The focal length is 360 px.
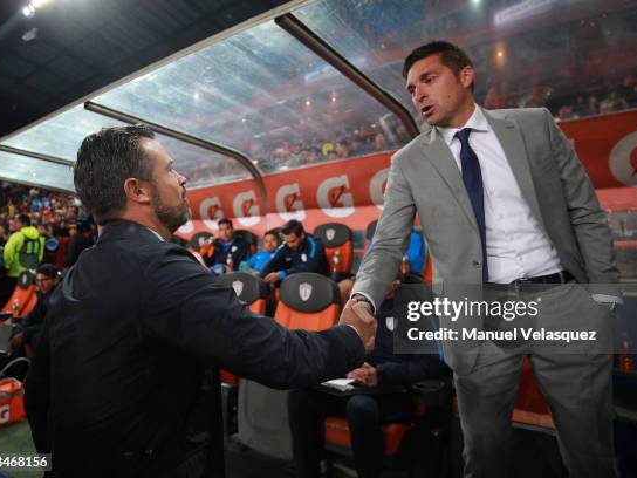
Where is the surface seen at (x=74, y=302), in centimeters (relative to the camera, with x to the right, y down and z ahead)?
(-64, 17, 98)

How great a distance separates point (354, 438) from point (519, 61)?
3434mm

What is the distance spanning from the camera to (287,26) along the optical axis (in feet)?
9.44

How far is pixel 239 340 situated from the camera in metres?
0.90

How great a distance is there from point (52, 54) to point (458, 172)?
781cm

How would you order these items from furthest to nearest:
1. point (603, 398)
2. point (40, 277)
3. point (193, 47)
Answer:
point (40, 277)
point (193, 47)
point (603, 398)

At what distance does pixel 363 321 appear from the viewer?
122 centimetres

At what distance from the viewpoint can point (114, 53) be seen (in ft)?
14.5

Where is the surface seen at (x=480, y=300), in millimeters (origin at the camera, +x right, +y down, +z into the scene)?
(588, 223, 1300)

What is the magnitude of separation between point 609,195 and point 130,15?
6034mm

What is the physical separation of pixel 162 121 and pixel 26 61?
13.0ft

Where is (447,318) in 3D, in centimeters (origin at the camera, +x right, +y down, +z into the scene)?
(49, 30, 137)

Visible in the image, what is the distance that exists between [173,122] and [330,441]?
15.3ft

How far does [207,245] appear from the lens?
7.09 m

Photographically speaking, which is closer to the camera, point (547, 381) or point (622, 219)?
point (547, 381)

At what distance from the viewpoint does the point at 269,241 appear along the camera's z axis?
590 centimetres

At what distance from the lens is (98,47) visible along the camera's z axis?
198 inches

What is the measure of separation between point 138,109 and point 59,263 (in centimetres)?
546

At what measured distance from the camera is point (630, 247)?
11.7 ft

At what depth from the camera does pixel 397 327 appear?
5.24 ft

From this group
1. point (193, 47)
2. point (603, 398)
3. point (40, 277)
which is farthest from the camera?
point (40, 277)

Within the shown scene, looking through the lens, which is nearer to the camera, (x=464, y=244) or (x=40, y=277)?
(x=464, y=244)

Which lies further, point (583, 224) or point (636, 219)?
point (636, 219)
